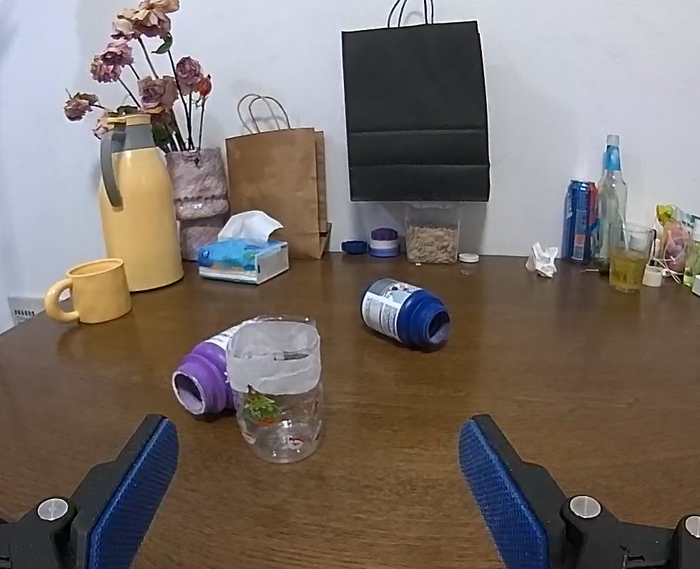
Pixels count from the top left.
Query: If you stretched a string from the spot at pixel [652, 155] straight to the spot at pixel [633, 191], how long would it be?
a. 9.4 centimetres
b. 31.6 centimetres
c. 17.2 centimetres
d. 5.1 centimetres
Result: a. 9.4 centimetres
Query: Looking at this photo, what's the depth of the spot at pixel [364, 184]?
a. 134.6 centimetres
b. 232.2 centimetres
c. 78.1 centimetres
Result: c. 78.1 centimetres
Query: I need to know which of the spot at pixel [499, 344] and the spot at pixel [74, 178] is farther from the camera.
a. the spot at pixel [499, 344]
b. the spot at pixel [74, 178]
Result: b. the spot at pixel [74, 178]
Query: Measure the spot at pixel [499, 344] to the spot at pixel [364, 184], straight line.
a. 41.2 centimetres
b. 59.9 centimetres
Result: a. 41.2 centimetres
